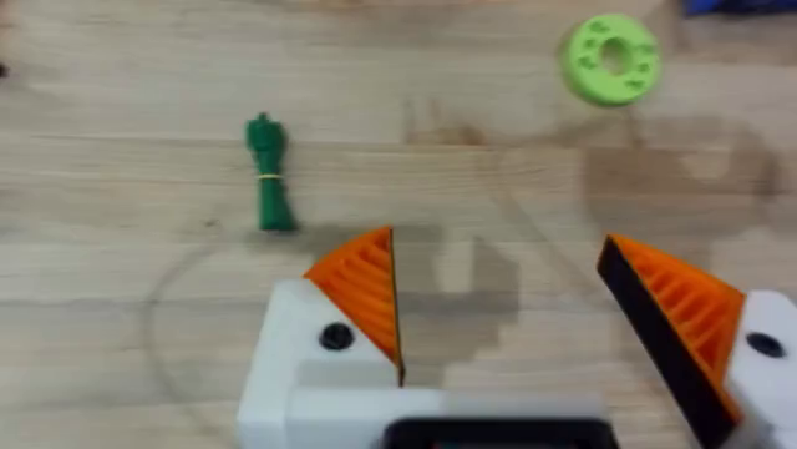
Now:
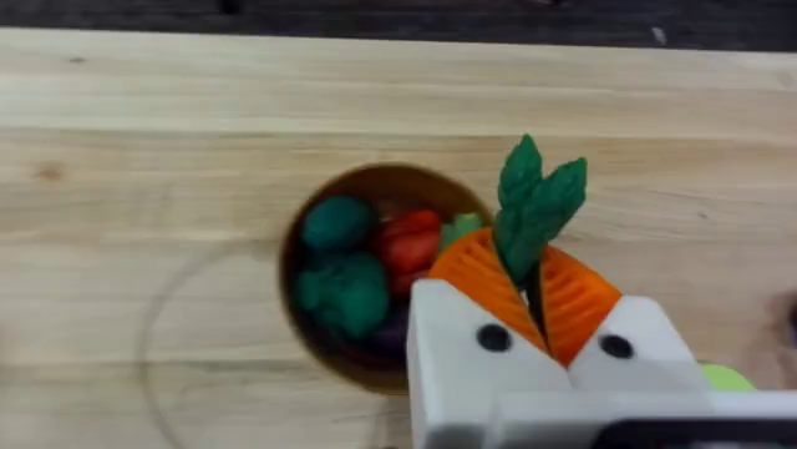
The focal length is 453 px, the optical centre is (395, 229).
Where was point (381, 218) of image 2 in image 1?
out of view
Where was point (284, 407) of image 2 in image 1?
[275, 29]
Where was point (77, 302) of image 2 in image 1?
out of view
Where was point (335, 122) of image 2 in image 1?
out of view
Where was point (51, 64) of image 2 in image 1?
out of view
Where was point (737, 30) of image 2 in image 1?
out of view
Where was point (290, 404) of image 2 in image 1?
[280, 27]
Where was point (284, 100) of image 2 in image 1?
out of view
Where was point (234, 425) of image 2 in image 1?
[234, 40]
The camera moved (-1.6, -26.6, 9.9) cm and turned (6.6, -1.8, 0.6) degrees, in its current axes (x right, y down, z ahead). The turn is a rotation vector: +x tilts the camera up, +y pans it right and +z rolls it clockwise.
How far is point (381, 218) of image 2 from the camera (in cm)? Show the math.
In image 1: out of view, so can't triangulate
Depth by eye ~ 33.3 cm
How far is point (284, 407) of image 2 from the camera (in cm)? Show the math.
In image 1: (275, 29)
Lens distortion: small
Corrected for the turn = (275, 29) rotated by (-6.6, 1.8, -0.6) degrees = (293, 91)
Disparity in y = 91 - 407 = -316 px
Pixels from centre = 91 - 229 = -138 px
Depth = (focal length * move down - pixels from centre * move ahead) / disparity = (453 * (-26.6) - (-138) * 9.9) / (-316) = (-12049.8 - (-1366.2)) / (-316) = -10683.6 / (-316) = 33.8 cm
